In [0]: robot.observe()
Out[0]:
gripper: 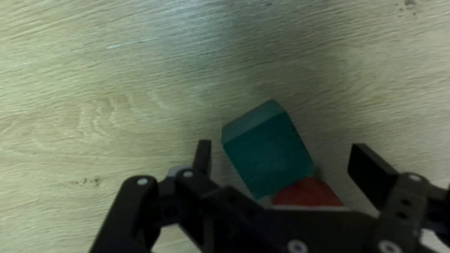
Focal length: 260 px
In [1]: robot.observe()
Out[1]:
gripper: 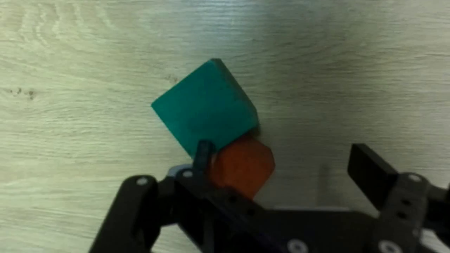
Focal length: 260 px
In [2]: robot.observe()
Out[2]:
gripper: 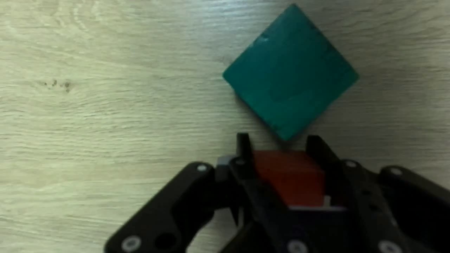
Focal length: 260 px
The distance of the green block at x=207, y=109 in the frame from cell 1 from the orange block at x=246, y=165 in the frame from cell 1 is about 5.1 cm.
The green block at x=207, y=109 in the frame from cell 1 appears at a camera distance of 15.6 cm.
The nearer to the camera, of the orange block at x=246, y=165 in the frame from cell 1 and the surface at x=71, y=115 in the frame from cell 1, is the orange block at x=246, y=165 in the frame from cell 1.
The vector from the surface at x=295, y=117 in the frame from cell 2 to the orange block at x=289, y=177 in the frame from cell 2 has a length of 3.2 cm.
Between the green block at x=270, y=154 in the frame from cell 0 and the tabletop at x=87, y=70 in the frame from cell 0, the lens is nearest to the green block.
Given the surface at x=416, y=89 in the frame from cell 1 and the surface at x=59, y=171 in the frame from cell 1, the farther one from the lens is the surface at x=59, y=171 in the frame from cell 1.
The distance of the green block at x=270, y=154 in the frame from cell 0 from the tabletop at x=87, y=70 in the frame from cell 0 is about 15.9 cm.
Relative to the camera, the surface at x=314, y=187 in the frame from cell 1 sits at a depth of 22.3 cm.
